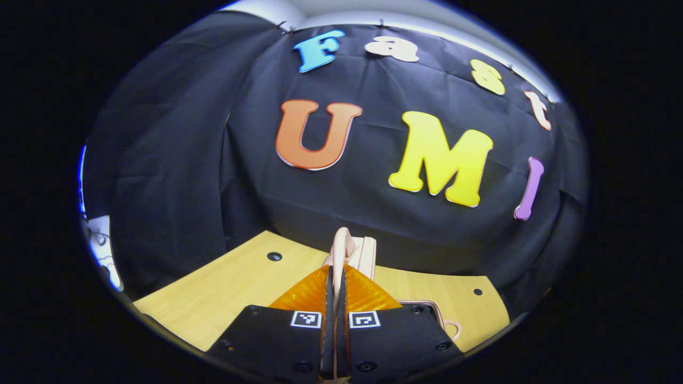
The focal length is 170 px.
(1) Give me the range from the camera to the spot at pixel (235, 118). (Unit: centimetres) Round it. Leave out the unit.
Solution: 55
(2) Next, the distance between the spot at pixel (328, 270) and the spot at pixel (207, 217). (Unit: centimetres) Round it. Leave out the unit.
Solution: 69
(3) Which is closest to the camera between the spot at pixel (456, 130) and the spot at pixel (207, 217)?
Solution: spot at pixel (456, 130)
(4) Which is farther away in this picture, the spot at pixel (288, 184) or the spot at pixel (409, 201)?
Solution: spot at pixel (288, 184)
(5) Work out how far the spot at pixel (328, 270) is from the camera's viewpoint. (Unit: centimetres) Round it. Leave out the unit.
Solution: 13
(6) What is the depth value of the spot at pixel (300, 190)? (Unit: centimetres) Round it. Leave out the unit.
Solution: 59
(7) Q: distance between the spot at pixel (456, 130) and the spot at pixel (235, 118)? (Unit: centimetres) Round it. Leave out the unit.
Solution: 86
